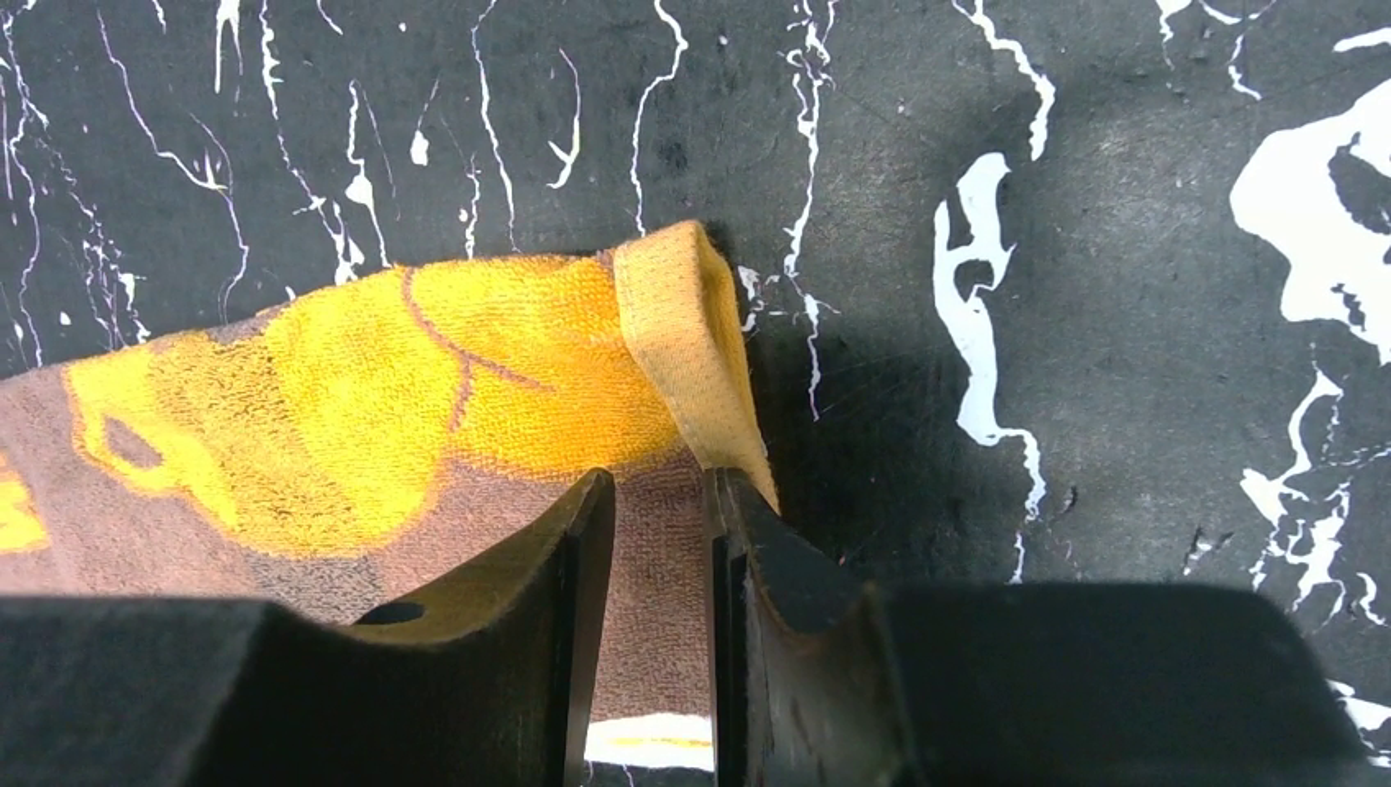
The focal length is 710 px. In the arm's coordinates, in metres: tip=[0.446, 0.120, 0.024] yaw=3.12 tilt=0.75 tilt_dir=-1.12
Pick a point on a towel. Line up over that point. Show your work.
Towel: pixel (287, 458)
Where the gripper would land: (667, 474)
Error right in the picture ≈ -0.109 m
Error up in the picture ≈ -0.007 m (measured parallel to the ground, though from here the point appears above the landing spot)
Picture right, in the arm's axes = (cos(yaw), sin(yaw)) = (cos(3.12), sin(3.12)) = (-1.000, 0.022)
Picture up, in the arm's axes = (-sin(yaw), cos(yaw)) = (-0.022, -1.000)
Move = error right × picture right + error up × picture up = -0.109 × (-1.000, 0.022) + (-0.007) × (-0.022, -1.000) = (0.109, 0.005) m
Goal = tip + move = (0.446, 0.120) + (0.109, 0.005) = (0.555, 0.125) m
Length of the move = √(0.109² + 0.005²) = 0.109 m
Lined up before the move (within 0.02 m)? 0.109 ≥ 0.02, so no
